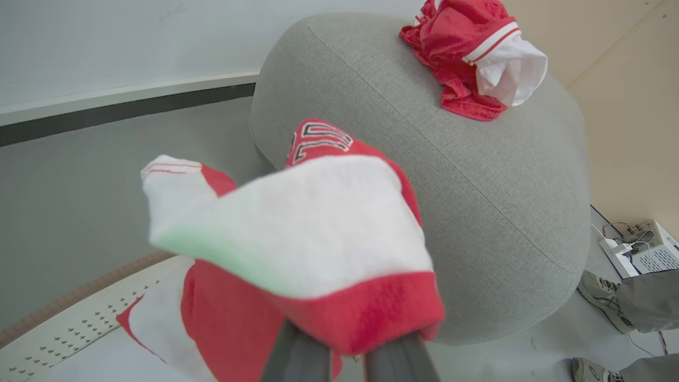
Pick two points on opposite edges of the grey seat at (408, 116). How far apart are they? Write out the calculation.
Actual size ≈ 50.3 cm
Edge pixels: (314, 16), (573, 290)
Size in the image = √((573 − 314)² + (290 − 16)²) = 377 px
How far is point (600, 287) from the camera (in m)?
0.810
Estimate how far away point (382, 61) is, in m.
0.345
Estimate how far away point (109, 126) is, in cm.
48.4
